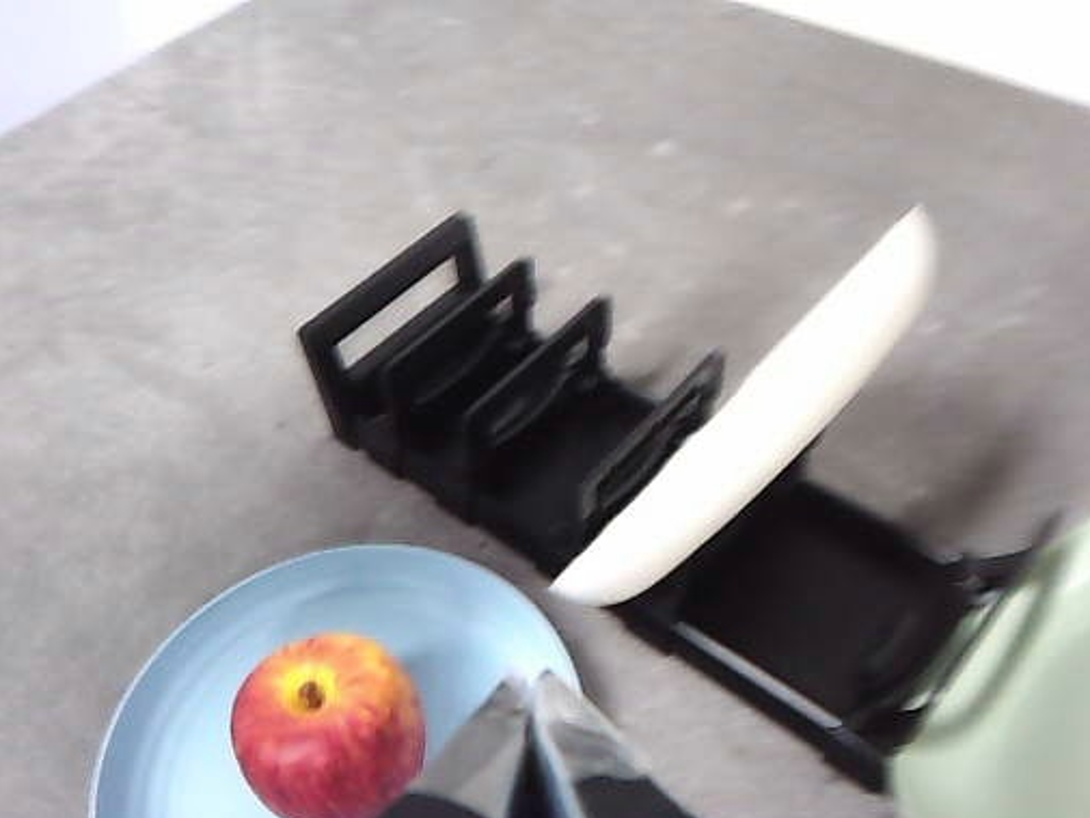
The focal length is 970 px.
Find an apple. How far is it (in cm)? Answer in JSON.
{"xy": [329, 732], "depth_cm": 34.8}
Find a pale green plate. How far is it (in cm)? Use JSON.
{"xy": [1054, 767], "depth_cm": 33.8}
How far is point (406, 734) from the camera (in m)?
0.368
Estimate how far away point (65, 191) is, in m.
0.686
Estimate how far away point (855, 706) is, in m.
0.401
